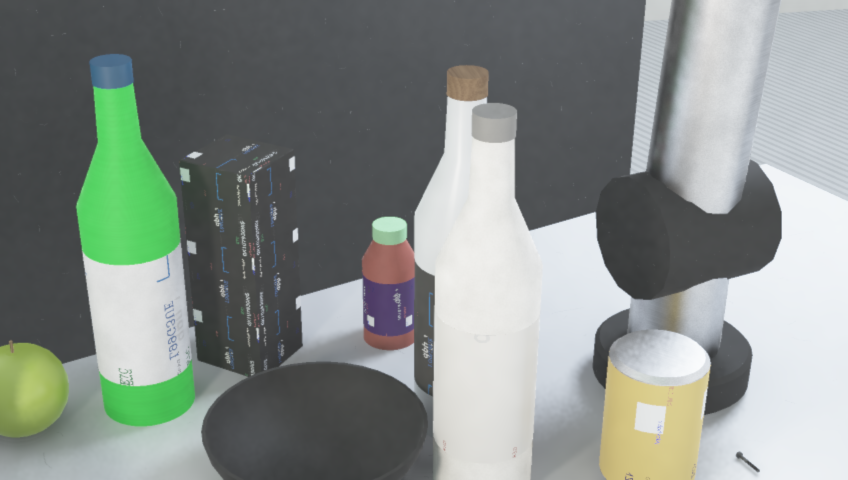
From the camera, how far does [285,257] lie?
3.405 ft

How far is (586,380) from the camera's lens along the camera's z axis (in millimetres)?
1054

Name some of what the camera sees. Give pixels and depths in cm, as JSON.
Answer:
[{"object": "box", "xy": [243, 253], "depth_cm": 99.6}]

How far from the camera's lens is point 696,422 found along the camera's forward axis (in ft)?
2.91

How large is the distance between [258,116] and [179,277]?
0.45 metres

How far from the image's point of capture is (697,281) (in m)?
0.97

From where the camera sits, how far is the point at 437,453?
907mm

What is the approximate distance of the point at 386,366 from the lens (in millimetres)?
1072

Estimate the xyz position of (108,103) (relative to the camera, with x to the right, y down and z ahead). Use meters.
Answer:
(-0.232, -0.101, 0.886)

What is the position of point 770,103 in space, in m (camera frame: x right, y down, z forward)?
(1.043, -0.411, 3.621)

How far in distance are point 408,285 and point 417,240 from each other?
0.531 ft

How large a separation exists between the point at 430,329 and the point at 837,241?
57.6cm

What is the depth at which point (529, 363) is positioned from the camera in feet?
2.83

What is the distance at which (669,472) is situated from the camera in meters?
0.90

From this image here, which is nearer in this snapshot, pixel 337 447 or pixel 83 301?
pixel 337 447

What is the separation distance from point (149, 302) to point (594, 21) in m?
0.85

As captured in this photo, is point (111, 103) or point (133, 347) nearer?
point (111, 103)

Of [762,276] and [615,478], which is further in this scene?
[762,276]
